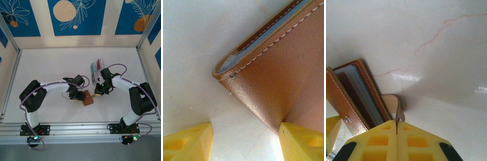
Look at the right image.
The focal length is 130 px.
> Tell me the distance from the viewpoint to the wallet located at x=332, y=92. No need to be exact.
About 13 centimeters
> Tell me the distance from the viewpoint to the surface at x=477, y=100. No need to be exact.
About 9 centimeters
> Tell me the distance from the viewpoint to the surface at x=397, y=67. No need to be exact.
About 11 centimeters
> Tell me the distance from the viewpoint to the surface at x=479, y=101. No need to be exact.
About 9 centimeters
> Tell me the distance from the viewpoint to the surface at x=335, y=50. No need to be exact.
About 13 centimeters
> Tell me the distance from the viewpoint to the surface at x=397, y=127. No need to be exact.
About 8 centimeters
